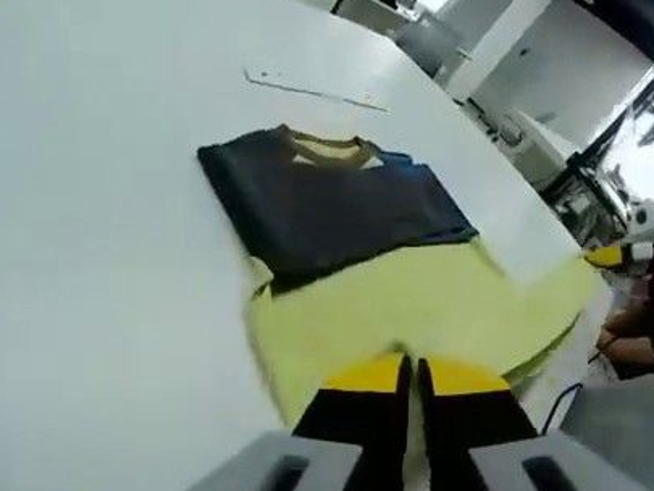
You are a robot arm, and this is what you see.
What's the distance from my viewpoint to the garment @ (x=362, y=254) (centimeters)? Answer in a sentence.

The garment @ (x=362, y=254) is at a depth of 32.1 centimeters.

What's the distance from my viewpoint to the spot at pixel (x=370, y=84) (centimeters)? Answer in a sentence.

The spot at pixel (x=370, y=84) is at a depth of 65.0 centimeters.

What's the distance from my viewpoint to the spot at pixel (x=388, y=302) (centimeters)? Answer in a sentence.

The spot at pixel (x=388, y=302) is at a depth of 30.2 centimeters.

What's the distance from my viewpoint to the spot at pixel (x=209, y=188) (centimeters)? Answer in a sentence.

The spot at pixel (x=209, y=188) is at a depth of 29.4 centimeters.

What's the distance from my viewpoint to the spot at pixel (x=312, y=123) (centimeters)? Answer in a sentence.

The spot at pixel (x=312, y=123) is at a depth of 44.6 centimeters.

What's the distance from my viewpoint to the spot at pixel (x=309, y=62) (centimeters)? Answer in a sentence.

The spot at pixel (x=309, y=62) is at a depth of 57.8 centimeters.

